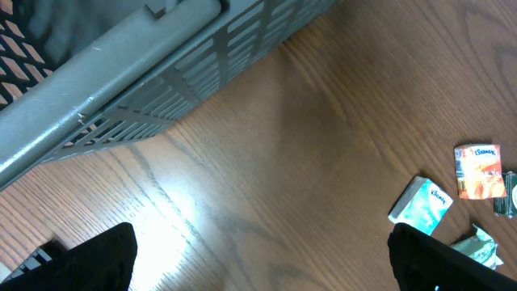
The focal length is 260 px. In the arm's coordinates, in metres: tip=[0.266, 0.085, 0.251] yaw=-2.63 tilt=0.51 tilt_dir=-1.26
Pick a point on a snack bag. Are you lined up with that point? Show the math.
Snack bag: pixel (478, 157)
Going straight down, the gripper lands at: (238, 179)
Gap right in the picture ≈ 0.325 m
Gap up in the picture ≈ 0.033 m
Picture right, in the arm's axes = (cos(yaw), sin(yaw)) = (cos(-2.63), sin(-2.63)) = (-0.872, -0.490)
Picture up, in the arm's axes = (-sin(yaw), cos(yaw)) = (0.490, -0.872)
Move = gap right * picture right + gap up * picture up = 0.325 * (-0.872, -0.490) + 0.033 * (0.490, -0.872) = (-0.267, -0.188) m
Target = tip + move = (0.266, 0.085) + (-0.267, -0.188) = (-0.001, -0.103) m
Length of the move = sqrt((-0.267)^2 + (-0.188)^2) = 0.327 m
Lined up (within 0.02 m)? 0.327 >= 0.02, so no
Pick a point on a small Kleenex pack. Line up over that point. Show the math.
Small Kleenex pack: pixel (424, 203)
Going straight down, the gripper lands at: (238, 179)
Gap right in the picture ≈ 0.247 m
Gap up in the picture ≈ -0.028 m
Picture right, in the arm's axes = (cos(yaw), sin(yaw)) = (cos(-2.63), sin(-2.63)) = (-0.872, -0.490)
Picture up, in the arm's axes = (-sin(yaw), cos(yaw)) = (0.490, -0.872)
Move = gap right * picture right + gap up * picture up = 0.247 * (-0.872, -0.490) + (-0.028) * (0.490, -0.872) = (-0.229, -0.097) m
Target = tip + move = (0.266, 0.085) + (-0.229, -0.097) = (0.037, -0.012) m
Length of the move = sqrt((-0.229)^2 + (-0.097)^2) = 0.249 m
Lined up before moving (within 0.02 m)? 0.249 >= 0.02, so no
